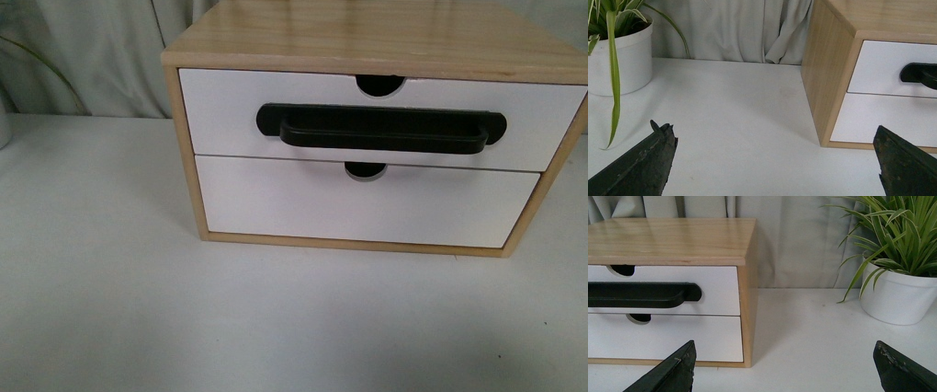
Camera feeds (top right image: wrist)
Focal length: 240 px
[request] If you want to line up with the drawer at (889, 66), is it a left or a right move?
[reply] Going by the photo, right.
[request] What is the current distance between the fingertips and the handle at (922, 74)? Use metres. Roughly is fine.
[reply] Approximately 0.29 metres.
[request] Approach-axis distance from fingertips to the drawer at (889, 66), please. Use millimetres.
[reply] I'd say 206 millimetres.
